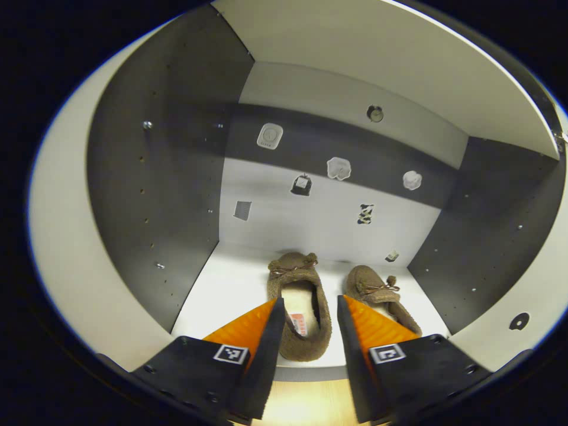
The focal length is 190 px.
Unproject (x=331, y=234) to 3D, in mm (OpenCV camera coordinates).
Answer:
(101, 51, 392)

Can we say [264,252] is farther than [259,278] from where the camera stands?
Yes

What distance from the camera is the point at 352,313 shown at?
0.342ft

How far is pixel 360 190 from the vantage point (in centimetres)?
34.5

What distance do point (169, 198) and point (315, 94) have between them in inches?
11.83

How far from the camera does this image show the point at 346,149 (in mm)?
314

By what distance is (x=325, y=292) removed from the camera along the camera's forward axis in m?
0.320

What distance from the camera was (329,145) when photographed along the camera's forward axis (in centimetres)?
31.4

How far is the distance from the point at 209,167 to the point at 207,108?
10.9 centimetres

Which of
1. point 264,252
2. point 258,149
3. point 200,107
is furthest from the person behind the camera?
point 264,252

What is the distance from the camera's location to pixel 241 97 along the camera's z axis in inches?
11.30

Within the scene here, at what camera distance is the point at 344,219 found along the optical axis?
1.231ft

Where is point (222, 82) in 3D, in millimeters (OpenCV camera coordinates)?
(-98, -212, 201)

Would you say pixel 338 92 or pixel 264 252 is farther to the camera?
pixel 264 252

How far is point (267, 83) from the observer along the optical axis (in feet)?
0.887

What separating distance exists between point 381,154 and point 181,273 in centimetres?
41.3

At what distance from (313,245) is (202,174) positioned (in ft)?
0.916

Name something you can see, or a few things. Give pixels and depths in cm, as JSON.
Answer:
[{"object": "shoe cabinet", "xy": [162, 194], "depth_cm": 17.3}]
